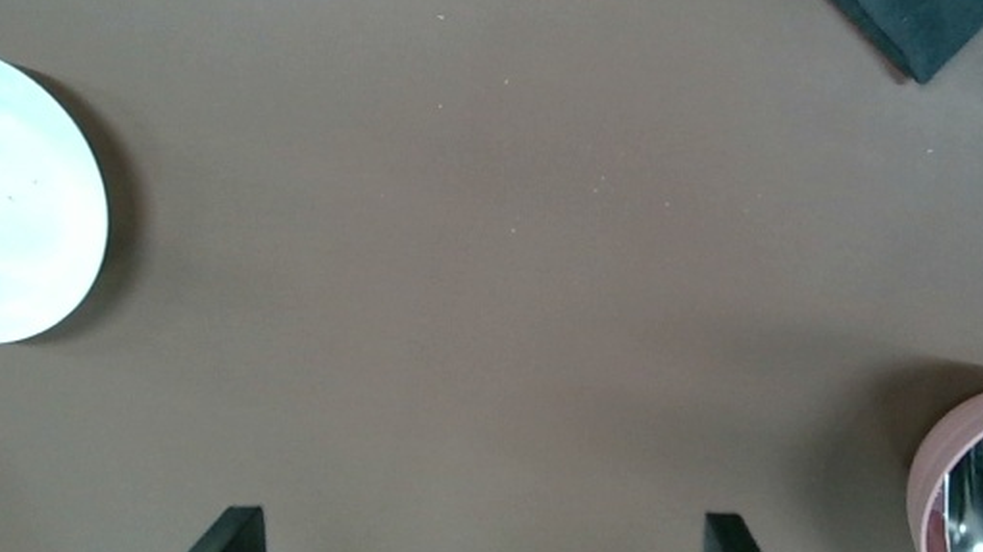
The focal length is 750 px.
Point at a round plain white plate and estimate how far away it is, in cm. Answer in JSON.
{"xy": [10, 183], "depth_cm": 57.3}
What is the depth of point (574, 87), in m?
0.55
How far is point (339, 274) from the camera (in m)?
0.59
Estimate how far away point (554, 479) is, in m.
0.62
